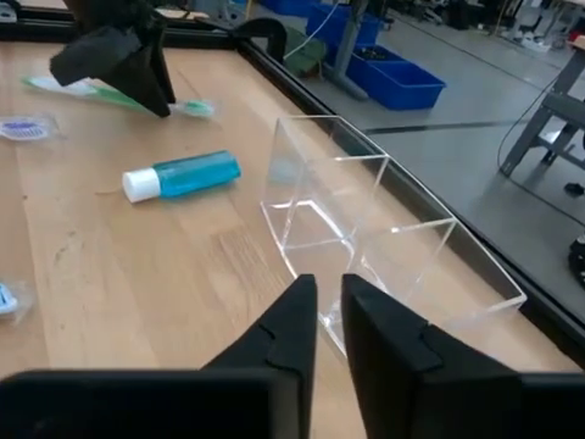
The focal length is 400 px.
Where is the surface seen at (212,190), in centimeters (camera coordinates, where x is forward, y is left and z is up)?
(32.8, 6.7, 2.4)

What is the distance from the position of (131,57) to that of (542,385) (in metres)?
0.378

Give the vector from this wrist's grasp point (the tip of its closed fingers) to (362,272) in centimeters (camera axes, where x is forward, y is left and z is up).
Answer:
(18.2, -4.2, -2.0)

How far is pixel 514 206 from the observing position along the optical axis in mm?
2232

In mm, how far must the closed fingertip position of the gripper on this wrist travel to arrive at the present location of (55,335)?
169

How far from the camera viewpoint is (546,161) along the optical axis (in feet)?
9.183

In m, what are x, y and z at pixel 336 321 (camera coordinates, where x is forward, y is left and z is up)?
(0.254, -0.028, -0.066)

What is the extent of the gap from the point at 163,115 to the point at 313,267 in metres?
0.229

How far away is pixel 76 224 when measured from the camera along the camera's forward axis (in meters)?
0.265

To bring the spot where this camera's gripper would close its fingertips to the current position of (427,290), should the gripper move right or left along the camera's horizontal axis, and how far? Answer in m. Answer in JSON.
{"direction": "right", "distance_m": 0.091}

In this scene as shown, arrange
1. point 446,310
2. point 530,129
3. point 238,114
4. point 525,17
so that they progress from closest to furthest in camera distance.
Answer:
point 446,310, point 238,114, point 530,129, point 525,17

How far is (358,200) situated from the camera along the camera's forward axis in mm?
366

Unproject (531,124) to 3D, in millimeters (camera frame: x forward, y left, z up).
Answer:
(2368, -1438, 568)

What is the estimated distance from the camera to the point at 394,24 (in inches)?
191.41

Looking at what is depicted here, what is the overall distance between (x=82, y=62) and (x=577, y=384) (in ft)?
1.105

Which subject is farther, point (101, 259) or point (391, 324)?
point (101, 259)

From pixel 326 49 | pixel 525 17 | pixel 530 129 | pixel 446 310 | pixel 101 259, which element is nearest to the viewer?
pixel 101 259

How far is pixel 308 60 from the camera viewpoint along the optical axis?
3025 millimetres

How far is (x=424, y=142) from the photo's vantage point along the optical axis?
103.77 inches

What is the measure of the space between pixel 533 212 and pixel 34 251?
8.216ft

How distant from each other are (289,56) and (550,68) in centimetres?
341.4

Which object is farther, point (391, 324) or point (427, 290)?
point (427, 290)

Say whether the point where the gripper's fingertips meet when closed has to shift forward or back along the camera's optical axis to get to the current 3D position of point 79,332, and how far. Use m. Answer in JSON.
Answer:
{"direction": "forward", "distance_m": 0.099}

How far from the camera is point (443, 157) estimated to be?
8.260 feet

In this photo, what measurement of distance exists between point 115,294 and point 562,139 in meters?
2.937

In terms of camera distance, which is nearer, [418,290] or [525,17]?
[418,290]

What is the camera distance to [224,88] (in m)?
0.488
